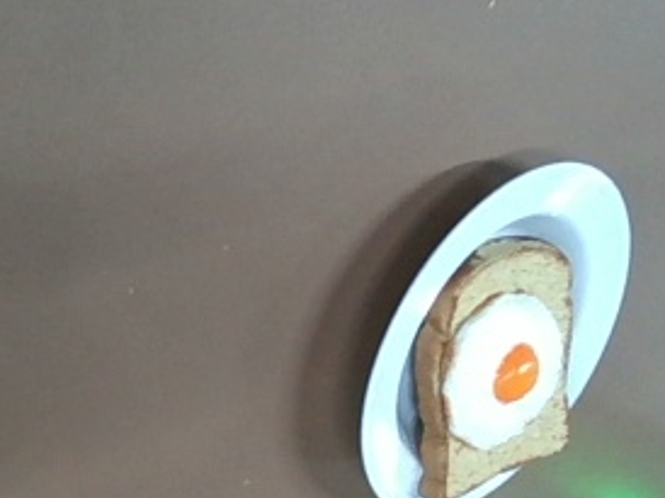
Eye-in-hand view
Input: Between the point at column 622, row 154 and the point at column 624, row 491, what's closest to the camera?
Output: the point at column 622, row 154
Input: Between the point at column 353, row 445 and the point at column 18, row 32, what's closest to the camera?
Output: the point at column 18, row 32
Input: Between the plate near column 590, row 227 and the point at column 428, row 30, what's closest to the camera?
Output: the point at column 428, row 30
Input: What's the distance from my viewpoint to the point at column 474, row 105? I need it in inches.
Output: 19.9 inches
Input: Checking: how far is the point at column 544, row 190 from my camera right now? I need it in inches.
Output: 20.8 inches
Input: Work out how far the point at column 18, row 32 is from the plate near column 590, row 227. I need it in inches.
Output: 14.4 inches
